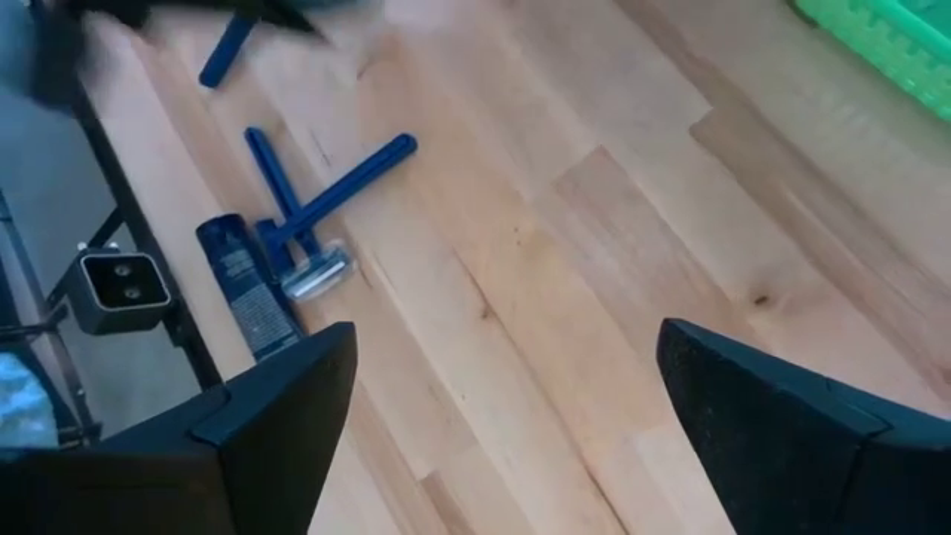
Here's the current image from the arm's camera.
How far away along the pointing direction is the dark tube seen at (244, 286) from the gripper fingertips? It's 16.3 cm.
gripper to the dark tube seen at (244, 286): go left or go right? It's left for the dark tube seen at (244, 286).
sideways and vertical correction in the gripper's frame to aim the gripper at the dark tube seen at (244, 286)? The gripper should go 14.3 cm to the left and 5.4 cm down.
